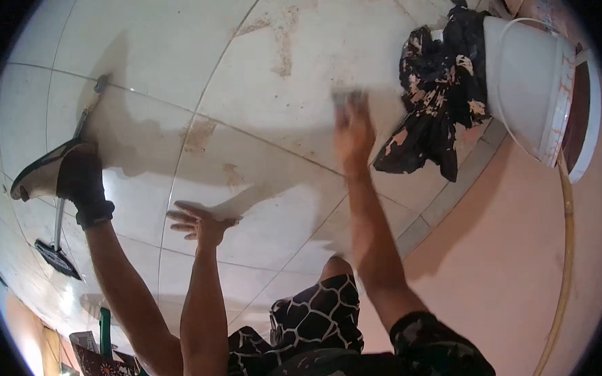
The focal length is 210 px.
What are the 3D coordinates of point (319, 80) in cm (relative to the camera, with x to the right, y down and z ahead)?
(3.4, -19.5, 34.6)

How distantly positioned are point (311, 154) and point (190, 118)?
0.252 meters

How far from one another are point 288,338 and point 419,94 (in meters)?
0.669

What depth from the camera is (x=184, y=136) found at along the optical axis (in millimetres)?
340

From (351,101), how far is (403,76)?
0.144 meters

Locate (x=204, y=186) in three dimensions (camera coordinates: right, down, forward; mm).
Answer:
(-206, -4, 416)

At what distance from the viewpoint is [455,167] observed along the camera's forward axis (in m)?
0.460

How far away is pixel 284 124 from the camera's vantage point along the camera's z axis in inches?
15.13

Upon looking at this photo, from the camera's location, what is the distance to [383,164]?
50.4 cm

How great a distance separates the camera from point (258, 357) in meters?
0.367

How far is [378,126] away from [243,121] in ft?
0.960

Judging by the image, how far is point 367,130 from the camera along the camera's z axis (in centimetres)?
33.3

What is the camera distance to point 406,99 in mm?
403

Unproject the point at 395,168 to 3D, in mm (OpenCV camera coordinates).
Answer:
(248, -54, 514)

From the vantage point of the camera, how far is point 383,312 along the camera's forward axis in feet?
0.853

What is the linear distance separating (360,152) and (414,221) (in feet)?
1.801

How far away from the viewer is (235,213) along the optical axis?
1.567 feet
